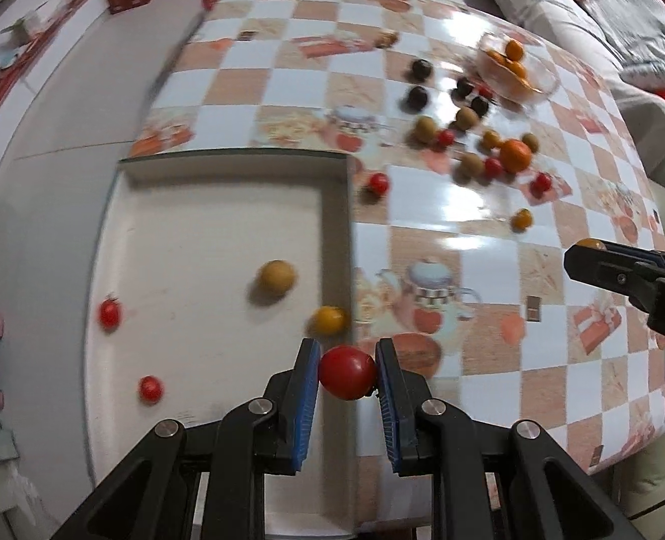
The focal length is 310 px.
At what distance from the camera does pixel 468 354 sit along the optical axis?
0.24 m

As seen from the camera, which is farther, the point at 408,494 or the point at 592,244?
the point at 408,494

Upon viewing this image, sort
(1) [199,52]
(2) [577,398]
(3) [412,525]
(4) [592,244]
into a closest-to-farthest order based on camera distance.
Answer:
1. (4) [592,244]
2. (3) [412,525]
3. (2) [577,398]
4. (1) [199,52]

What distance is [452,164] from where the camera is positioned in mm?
283

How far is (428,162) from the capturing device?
0.28m

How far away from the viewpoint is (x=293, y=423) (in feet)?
0.24

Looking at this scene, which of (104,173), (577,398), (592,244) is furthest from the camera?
(104,173)

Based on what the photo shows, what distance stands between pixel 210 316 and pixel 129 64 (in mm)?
1304

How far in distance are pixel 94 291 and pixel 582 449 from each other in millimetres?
490

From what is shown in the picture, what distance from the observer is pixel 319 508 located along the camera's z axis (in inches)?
7.37

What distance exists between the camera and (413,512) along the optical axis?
192mm

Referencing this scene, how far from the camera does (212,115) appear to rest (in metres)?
0.28

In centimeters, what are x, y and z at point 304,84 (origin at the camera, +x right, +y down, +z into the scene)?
(-3.2, -20.1, 29.5)

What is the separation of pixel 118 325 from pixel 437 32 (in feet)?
1.78

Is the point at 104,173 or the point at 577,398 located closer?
the point at 577,398

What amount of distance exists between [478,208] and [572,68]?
478 mm

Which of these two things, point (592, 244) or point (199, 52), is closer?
point (592, 244)

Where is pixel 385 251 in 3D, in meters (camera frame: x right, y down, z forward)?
(0.043, -0.015, 0.253)

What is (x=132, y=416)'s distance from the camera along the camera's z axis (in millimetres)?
194

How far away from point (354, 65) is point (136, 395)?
1.323 ft

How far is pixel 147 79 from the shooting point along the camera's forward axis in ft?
2.94

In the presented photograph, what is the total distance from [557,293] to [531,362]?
78 mm

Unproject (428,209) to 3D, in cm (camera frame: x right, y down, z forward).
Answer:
(8.6, -5.5, 26.7)
